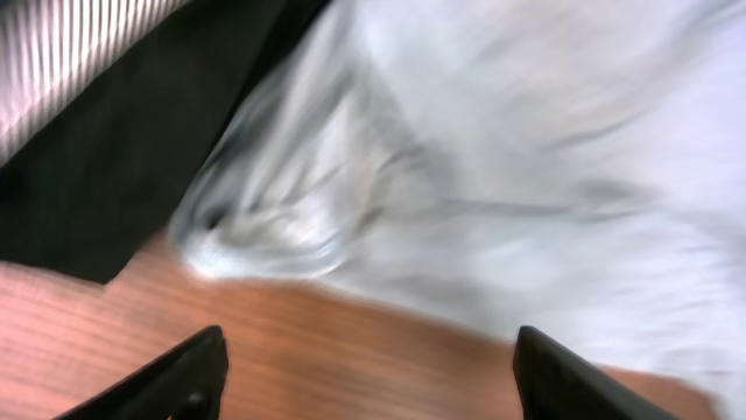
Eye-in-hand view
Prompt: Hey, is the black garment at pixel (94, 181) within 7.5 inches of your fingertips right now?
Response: Yes

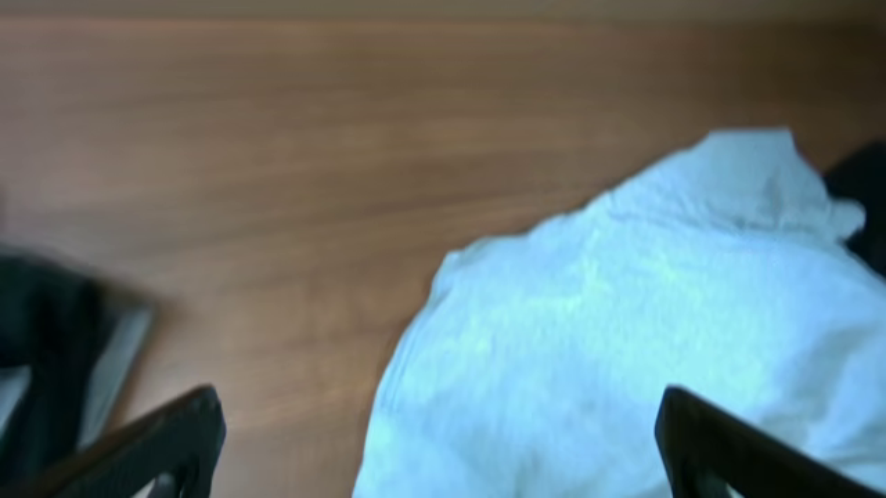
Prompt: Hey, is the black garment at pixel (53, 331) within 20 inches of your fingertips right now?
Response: Yes

